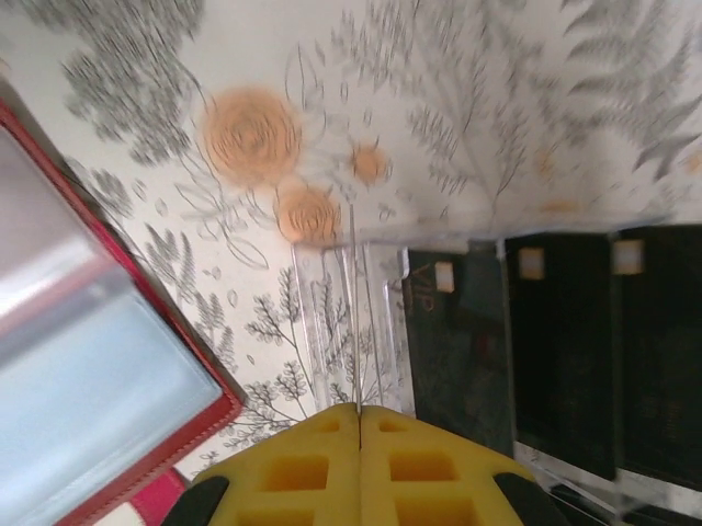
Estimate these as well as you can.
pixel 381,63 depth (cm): 19.7
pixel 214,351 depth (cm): 18.8
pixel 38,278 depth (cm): 15.7
